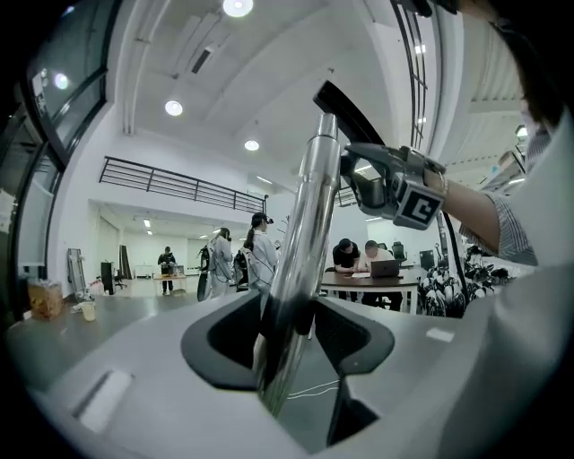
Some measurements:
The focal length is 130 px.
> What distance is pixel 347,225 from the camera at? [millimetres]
about 3835 mm
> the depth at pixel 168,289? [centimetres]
about 347.7 cm
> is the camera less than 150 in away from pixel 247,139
no
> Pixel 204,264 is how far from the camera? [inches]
about 74.9 in
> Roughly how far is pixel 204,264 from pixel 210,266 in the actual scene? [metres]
about 0.214 m
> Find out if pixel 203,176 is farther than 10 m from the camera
no
